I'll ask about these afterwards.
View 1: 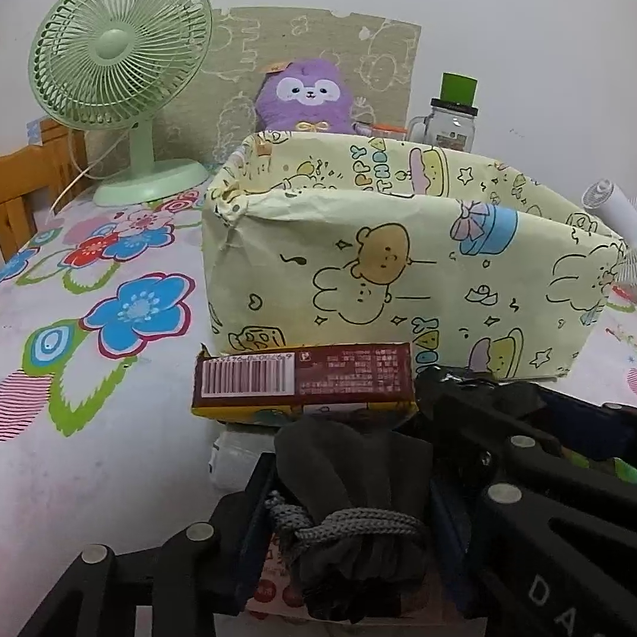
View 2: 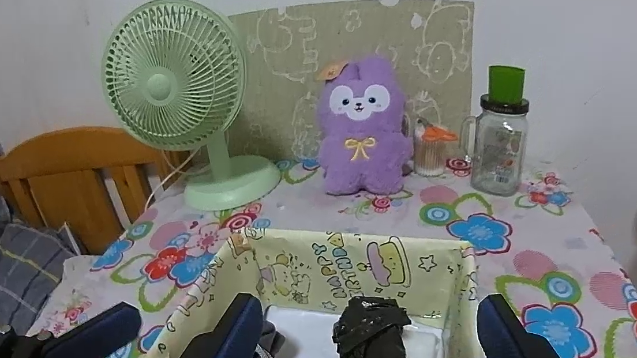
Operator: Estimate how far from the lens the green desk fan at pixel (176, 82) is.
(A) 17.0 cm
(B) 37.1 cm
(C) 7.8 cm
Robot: (B)
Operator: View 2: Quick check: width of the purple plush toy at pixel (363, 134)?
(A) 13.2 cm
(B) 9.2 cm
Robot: (A)
